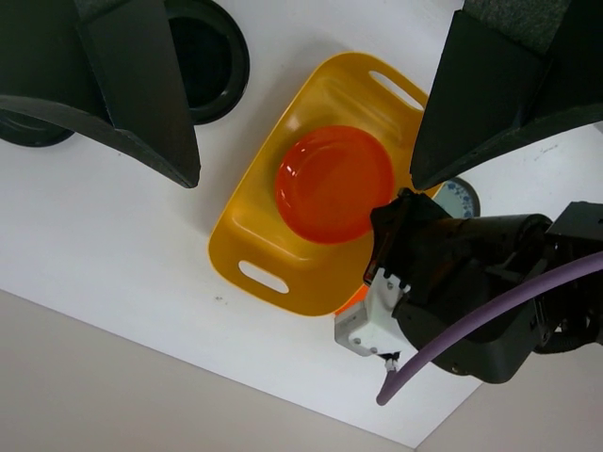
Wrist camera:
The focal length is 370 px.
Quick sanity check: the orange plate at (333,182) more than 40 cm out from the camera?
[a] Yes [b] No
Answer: a
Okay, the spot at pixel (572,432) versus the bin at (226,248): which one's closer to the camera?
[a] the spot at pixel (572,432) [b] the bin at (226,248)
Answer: b
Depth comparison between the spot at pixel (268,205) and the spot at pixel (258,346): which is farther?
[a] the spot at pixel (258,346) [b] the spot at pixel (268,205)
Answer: a
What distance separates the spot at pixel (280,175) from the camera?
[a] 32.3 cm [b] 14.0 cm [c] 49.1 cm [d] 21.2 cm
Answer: c
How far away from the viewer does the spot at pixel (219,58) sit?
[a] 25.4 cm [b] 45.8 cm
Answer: b
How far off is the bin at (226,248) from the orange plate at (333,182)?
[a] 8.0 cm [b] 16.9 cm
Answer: b
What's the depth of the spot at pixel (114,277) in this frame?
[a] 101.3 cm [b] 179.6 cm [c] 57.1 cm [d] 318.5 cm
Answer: c
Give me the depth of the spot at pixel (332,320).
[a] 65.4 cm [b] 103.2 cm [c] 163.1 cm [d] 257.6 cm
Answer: a
